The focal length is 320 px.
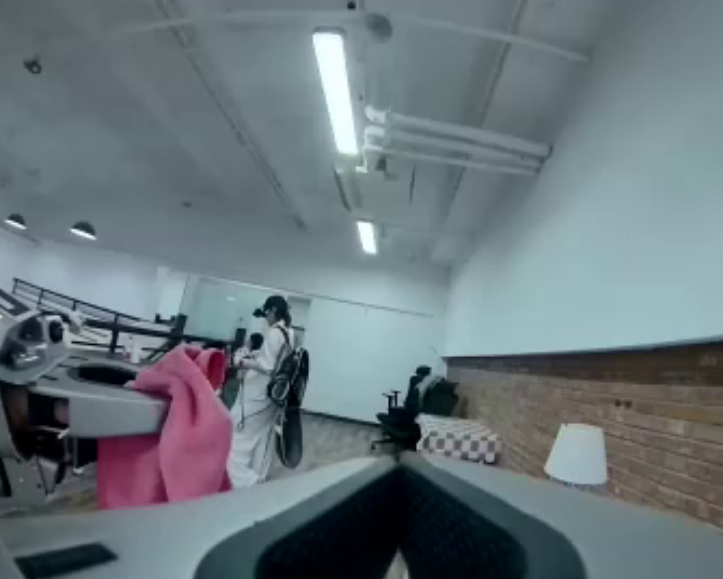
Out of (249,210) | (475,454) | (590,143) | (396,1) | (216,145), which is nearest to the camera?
(590,143)

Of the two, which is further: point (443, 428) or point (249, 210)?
point (249, 210)

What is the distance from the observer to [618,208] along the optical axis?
1.067m

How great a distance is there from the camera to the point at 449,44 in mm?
1701

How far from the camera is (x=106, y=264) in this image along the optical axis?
19.361ft

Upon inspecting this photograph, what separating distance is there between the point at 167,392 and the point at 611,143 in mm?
1727

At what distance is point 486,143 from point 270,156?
2687 mm

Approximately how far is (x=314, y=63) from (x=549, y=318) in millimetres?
2485

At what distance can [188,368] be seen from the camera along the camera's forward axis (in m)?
0.224

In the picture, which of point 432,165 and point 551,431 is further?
point 432,165

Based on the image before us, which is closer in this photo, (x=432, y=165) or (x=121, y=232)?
(x=432, y=165)

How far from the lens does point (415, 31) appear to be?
1.675m

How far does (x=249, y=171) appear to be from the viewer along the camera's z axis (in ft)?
13.589

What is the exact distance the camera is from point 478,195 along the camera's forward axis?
3.171m

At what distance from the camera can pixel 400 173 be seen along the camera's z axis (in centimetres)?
275.4

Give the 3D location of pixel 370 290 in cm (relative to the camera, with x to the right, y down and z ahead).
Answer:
(14.5, 1.9, 558.3)

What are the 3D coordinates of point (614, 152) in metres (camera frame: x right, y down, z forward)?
(1.113, -0.618, 1.112)

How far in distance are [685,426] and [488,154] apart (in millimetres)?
1929

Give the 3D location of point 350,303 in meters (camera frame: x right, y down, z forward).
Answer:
(-0.189, 0.242, 5.576)

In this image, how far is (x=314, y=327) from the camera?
5591mm

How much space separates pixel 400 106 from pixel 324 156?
1.352 m

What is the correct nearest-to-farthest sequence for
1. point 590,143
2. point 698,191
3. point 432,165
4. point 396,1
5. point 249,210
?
point 698,191 < point 590,143 < point 396,1 < point 432,165 < point 249,210

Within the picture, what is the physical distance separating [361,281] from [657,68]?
5030mm
